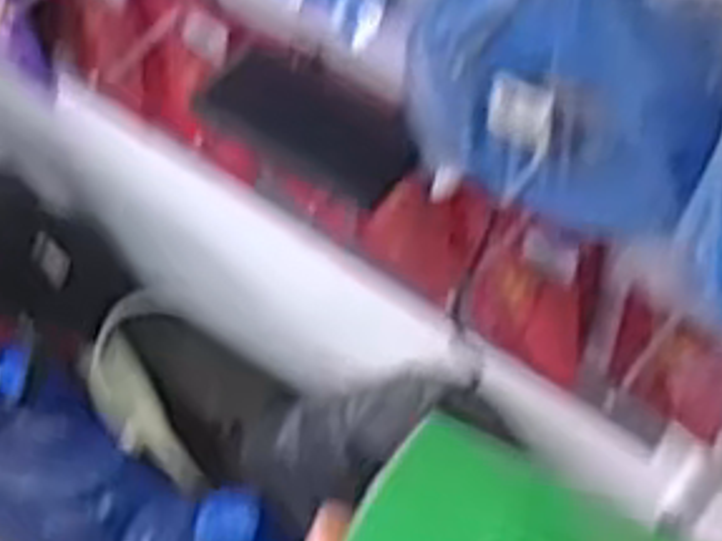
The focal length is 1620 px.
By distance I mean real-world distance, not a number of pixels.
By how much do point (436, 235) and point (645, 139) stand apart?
0.884 ft

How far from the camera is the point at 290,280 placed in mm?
1488

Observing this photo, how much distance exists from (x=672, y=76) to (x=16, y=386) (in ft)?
3.49

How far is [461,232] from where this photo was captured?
98.5cm

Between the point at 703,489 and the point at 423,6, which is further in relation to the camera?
the point at 703,489

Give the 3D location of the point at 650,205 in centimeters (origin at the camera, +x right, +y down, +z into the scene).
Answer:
(13.7, -3.1, 76.0)

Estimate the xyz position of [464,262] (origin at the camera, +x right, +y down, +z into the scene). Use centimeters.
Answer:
(6.3, -0.5, 98.5)

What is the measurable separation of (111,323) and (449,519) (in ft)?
4.38

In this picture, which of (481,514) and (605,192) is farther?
(605,192)

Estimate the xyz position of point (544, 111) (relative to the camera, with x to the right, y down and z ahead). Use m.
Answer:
(0.087, -0.075, 0.765)

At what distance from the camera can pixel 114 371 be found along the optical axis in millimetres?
1602

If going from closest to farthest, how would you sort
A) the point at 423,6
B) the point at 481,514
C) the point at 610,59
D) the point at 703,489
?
the point at 481,514
the point at 610,59
the point at 423,6
the point at 703,489

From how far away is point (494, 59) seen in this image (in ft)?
2.52

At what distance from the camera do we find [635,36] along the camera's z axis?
2.290 feet

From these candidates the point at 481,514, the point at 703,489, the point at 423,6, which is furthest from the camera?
the point at 703,489

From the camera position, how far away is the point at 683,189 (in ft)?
2.44

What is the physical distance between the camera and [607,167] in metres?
0.77

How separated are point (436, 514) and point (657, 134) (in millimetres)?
468

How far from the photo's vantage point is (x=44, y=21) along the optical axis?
1.16 meters

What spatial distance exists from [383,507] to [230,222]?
4.060 ft

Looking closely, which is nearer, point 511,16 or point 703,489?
point 511,16

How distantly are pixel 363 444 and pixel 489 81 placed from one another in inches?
23.52

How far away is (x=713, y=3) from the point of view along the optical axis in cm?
67.4
